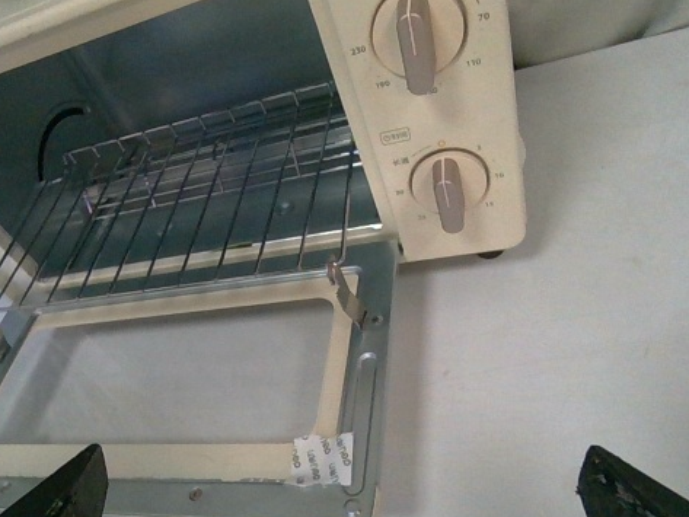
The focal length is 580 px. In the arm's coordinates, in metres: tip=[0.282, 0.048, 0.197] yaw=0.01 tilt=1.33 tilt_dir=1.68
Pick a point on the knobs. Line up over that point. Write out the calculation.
Knobs: pixel (414, 34)
Where the gripper would land: below the picture
Gap right in the picture ≈ 0.042 m
Gap up in the picture ≈ 0.167 m
Picture right, in the arm's axes = (cos(yaw), sin(yaw)) = (cos(0.01), sin(0.01)) = (1.000, 0.010)
Picture up, in the arm's axes = (-sin(yaw), cos(yaw)) = (-0.010, 1.000)
Move = gap right × picture right + gap up × picture up = 0.042 × (1.000, 0.010) + 0.167 × (-0.010, 1.000) = (0.040, 0.167) m
Goal = tip + move = (0.282, 0.048) + (0.040, 0.167) = (0.322, 0.215) m
Length of the move = √(0.040² + 0.167²) = 0.172 m
Lined up to begin with (within 0.02 m)? 0.172 ≥ 0.02, so no
